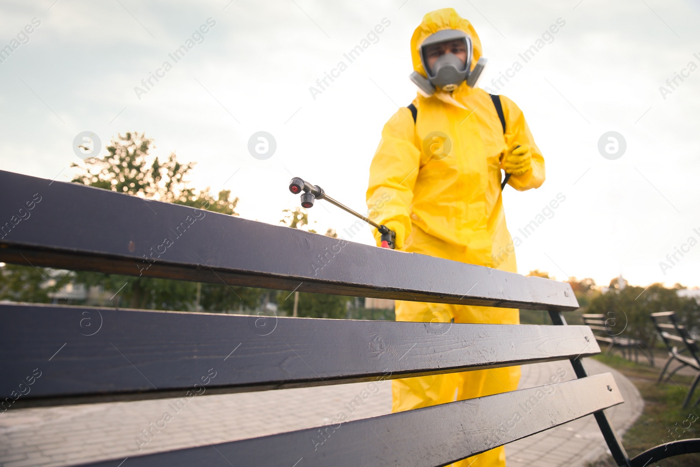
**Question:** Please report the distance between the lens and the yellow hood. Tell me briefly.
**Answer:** The yellow hood sits about 216 cm away.

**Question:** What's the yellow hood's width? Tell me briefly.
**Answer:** Around 26 cm, I'd say.

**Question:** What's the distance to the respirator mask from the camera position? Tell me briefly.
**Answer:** Around 205 cm.

